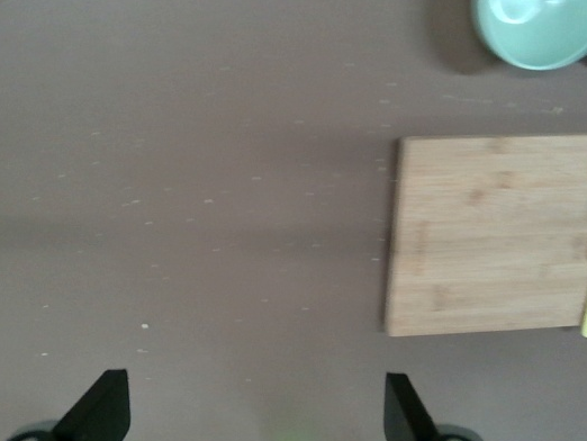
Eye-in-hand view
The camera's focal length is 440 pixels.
The depth of the spot at pixel (128,271) is 47.6 cm.
Judging by eye, the spot at pixel (516,162) is 44.7 cm from the camera.
The spot at pixel (563,21) is at a depth of 38.7 cm.
Judging by eye, the spot at pixel (321,318) is 51.9 cm from the camera.
Looking through the camera, the spot at pixel (433,317) is about 51.3 cm away.
The distance between the lens and the spot at pixel (172,349) is 51.9 cm.
The range from the camera to the spot at pixel (517,318) is 52.4 cm.
